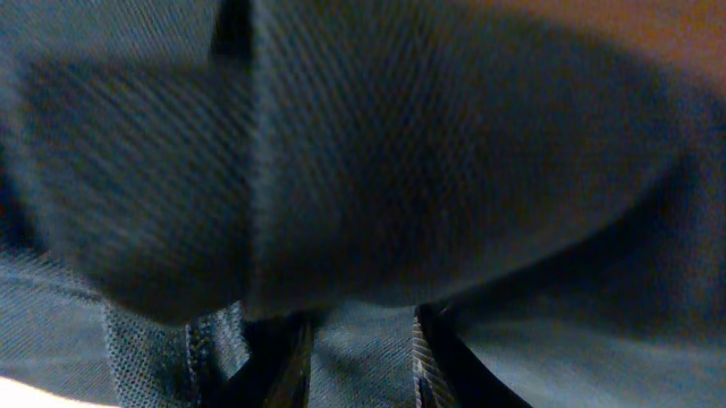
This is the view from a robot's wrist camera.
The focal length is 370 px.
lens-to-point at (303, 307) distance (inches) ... 3.4
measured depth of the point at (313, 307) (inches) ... 3.5
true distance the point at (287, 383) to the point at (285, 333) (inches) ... 0.4
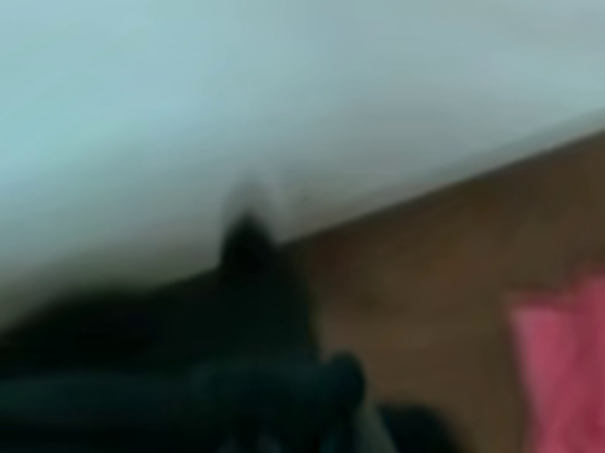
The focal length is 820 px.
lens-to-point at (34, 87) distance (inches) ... 18.0
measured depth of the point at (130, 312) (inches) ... 24.7
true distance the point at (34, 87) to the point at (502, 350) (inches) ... 13.4
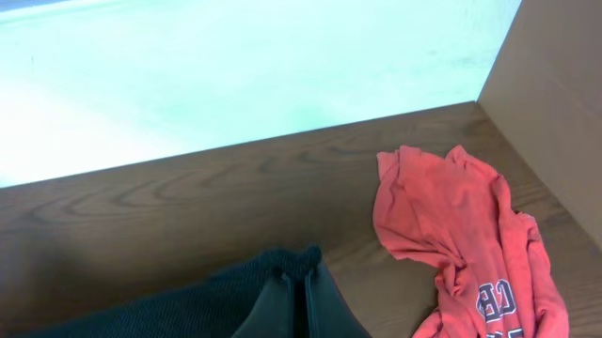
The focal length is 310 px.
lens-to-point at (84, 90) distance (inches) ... 22.5
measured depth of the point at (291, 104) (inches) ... 26.7
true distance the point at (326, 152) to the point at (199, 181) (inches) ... 11.6
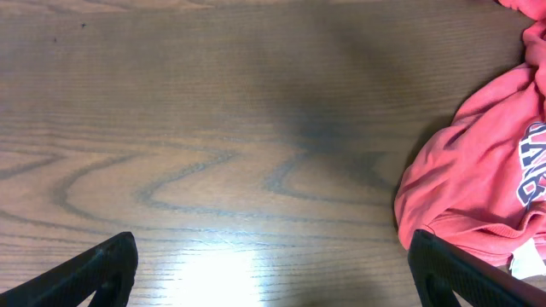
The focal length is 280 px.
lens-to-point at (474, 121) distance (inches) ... 10.7
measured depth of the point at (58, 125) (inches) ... 12.4
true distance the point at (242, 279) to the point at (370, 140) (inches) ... 7.7
